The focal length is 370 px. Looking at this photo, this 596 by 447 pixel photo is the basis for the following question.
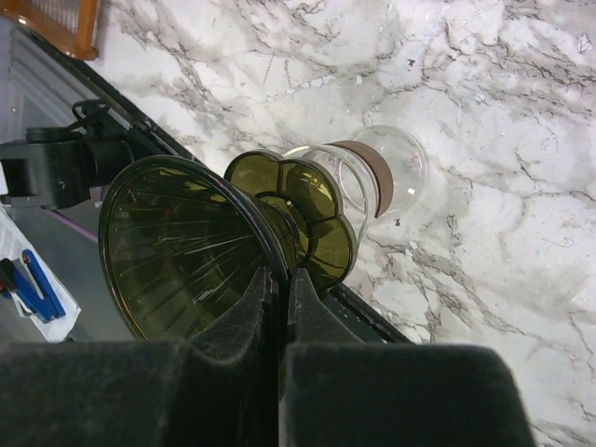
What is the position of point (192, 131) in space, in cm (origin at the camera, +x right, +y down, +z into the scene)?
(-13.0, -11.3, 43.7)

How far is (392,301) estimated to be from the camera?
36.8 centimetres

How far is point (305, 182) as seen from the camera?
191 millimetres

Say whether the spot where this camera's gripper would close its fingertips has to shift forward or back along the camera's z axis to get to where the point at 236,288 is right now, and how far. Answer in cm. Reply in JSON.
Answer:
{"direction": "forward", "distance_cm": 5.3}

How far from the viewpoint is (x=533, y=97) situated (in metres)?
0.266

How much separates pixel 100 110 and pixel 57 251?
0.329 metres

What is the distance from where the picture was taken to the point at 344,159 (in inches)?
8.71

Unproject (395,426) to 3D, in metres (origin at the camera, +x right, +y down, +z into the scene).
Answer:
(0.007, 0.016, 0.028)

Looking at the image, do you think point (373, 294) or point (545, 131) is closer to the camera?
point (545, 131)

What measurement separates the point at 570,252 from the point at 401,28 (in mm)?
223

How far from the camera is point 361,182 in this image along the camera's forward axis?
221 mm

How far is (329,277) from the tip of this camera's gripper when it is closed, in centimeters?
5.1

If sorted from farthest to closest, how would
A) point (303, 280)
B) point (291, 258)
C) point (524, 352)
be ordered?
point (524, 352) > point (291, 258) > point (303, 280)

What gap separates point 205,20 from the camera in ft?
1.263

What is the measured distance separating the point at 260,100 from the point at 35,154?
0.239 meters

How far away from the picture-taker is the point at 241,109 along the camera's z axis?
394 millimetres

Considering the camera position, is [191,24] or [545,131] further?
[191,24]

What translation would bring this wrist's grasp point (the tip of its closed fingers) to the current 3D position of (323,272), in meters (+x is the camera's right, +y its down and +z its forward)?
(0.018, 0.005, 0.046)

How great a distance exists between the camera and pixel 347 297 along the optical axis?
15.54 inches

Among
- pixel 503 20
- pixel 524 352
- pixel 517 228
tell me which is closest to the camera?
pixel 503 20

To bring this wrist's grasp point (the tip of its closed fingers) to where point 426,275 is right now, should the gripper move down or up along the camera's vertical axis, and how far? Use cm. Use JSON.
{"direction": "down", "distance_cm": 2.7}

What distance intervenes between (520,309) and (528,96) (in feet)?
0.572

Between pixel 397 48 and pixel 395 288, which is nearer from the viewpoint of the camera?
pixel 397 48

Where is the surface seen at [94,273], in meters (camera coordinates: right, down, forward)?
(-0.359, 0.082, 0.631)

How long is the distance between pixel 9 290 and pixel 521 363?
2.872 ft

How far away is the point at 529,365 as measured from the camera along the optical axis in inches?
12.57

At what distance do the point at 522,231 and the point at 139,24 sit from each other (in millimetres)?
468
